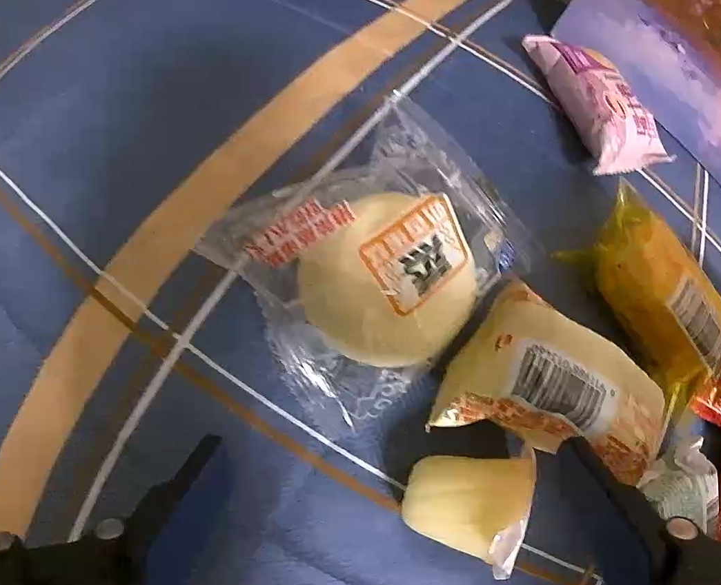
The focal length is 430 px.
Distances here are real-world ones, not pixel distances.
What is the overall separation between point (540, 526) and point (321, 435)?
95mm

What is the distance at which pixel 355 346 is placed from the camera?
0.123m

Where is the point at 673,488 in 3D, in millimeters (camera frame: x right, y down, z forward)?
(129, 80, 125)

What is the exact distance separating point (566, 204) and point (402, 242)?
123 mm

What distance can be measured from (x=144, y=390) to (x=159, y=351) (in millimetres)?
15

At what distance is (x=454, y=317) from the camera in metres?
0.127

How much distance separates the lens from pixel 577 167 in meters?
0.204

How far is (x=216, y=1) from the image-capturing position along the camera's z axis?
0.208 metres

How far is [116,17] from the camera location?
0.642 feet

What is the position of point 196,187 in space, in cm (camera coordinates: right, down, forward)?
(-6.8, -4.5, 16.4)

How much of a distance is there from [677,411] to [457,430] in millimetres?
122

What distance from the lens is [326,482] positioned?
13.5 cm

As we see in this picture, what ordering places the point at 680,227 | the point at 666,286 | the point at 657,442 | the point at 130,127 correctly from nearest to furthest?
the point at 657,442
the point at 666,286
the point at 130,127
the point at 680,227

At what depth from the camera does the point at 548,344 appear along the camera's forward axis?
0.121 metres

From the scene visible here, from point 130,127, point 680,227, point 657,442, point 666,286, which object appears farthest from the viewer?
point 680,227

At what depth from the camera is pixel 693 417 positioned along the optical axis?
0.165 meters

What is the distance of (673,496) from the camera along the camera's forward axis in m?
0.123

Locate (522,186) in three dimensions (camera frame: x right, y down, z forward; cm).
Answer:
(7.8, -5.3, 19.1)

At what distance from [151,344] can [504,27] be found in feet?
0.936

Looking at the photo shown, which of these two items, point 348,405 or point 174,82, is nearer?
point 348,405

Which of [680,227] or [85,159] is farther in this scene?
[680,227]

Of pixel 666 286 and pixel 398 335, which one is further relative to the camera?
pixel 666 286

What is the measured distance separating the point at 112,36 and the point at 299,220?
0.675ft
